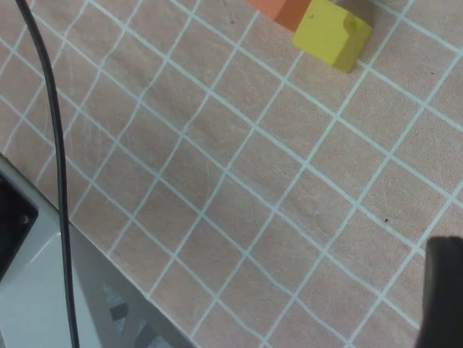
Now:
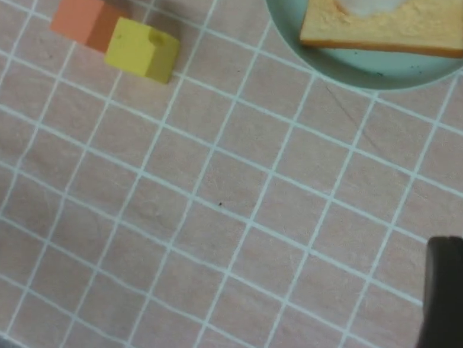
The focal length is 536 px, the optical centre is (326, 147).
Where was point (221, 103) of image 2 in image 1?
[406, 106]
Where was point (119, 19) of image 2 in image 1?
out of view
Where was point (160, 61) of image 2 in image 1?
[348, 51]
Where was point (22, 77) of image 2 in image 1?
[200, 39]
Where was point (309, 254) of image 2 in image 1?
out of view
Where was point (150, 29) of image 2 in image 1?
[346, 14]
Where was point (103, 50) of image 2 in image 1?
[292, 28]
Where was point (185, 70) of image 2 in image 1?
[371, 61]
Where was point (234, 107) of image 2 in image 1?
[420, 114]
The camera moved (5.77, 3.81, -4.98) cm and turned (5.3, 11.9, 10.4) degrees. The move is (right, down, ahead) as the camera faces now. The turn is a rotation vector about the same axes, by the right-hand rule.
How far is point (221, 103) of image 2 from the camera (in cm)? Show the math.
In image 1: (406, 106)
Lens distortion: small
Corrected for the turn = (406, 106) rotated by (-5.3, -11.9, -10.4) degrees = (290, 152)
Shift in x = 290 - 221 = 69 px
Pixels from centre = 290 - 326 = -36 px
Depth = (focal length * move right - pixels from centre * move ahead) / shift = (536 * 5.77 - (-36) * (-4.98)) / 69 = (3092.72 - 179.28) / 69 = 2913.44 / 69 = 42.2 cm
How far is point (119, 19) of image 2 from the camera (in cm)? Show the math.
In image 1: out of view, so can't triangulate
Depth by eye ~ 39.7 cm
